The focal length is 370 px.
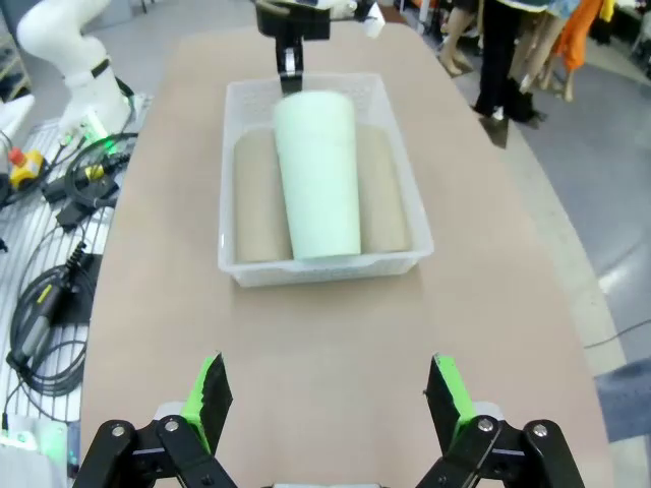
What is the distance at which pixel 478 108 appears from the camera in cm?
188.2

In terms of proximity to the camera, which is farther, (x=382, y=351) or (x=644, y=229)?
(x=644, y=229)

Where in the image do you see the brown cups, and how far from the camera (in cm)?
(258, 198), 37.0 cm

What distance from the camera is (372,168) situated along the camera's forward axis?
0.388 m

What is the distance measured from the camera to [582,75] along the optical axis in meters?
2.463

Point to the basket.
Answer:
(326, 267)

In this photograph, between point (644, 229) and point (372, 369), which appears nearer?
point (372, 369)

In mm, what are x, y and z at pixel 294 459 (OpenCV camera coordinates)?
(-31, 188, 314)

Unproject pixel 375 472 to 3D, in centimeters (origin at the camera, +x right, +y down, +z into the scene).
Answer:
(4.5, 20.1, 30.8)

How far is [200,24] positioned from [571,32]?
2788mm

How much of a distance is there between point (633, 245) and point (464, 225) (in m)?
1.817

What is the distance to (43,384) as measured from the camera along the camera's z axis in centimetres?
45.1

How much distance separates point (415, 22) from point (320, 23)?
112.86 inches

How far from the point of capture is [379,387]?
0.353m

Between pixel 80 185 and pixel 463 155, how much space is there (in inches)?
28.95

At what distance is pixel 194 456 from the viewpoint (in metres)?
0.078

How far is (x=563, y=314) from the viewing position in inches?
15.62

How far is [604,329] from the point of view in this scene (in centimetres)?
127.8

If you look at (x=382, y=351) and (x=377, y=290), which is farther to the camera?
(x=377, y=290)

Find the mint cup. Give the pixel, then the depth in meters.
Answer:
[320, 173], 0.323 meters
